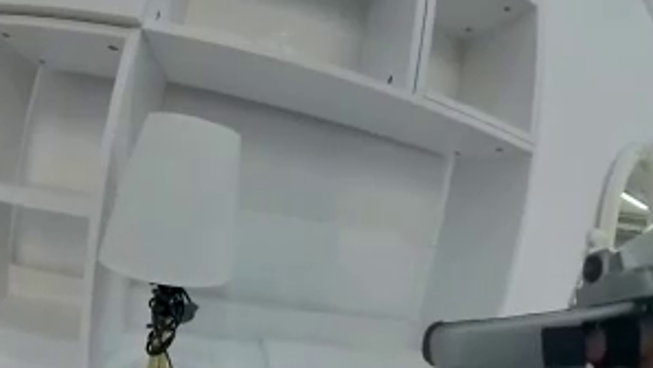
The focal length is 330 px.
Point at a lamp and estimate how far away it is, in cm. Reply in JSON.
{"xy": [163, 255], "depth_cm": 31.4}
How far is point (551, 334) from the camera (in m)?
0.132
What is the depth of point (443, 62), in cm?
76.4
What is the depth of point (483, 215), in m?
0.671
